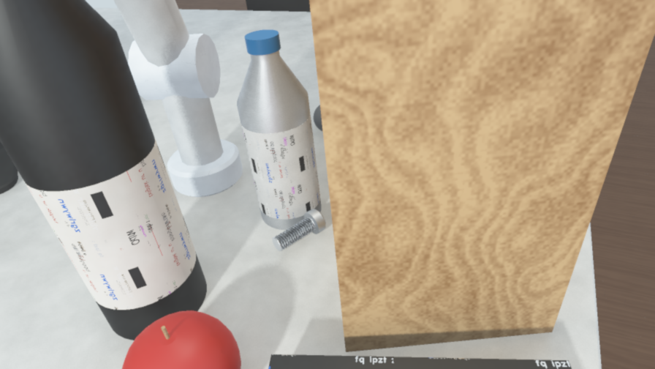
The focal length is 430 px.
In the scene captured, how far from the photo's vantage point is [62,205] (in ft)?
0.92

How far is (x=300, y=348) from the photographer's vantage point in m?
0.34

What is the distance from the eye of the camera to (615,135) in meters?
0.24

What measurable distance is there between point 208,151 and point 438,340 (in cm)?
32.8

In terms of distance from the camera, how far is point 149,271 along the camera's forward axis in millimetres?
328

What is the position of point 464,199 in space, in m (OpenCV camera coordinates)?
(0.081, 0.009, 0.257)

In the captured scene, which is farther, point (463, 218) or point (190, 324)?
point (190, 324)

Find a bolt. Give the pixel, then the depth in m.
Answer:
(300, 230), 0.434 m

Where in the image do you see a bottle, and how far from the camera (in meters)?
[278, 134], 0.396 meters

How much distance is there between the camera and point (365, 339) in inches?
12.99

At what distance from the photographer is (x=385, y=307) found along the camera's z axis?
0.31 meters

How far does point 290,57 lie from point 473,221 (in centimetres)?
72.6

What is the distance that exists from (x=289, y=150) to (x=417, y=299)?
0.18m

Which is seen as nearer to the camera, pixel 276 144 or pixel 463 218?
pixel 463 218

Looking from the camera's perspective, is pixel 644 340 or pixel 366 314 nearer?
pixel 366 314

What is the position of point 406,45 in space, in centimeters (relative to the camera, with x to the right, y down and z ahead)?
(3.7, -6.5, 20.3)

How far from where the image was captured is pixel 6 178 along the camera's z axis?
0.58 meters

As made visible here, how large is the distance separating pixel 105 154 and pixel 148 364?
133 mm

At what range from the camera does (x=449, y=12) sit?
0.640 ft
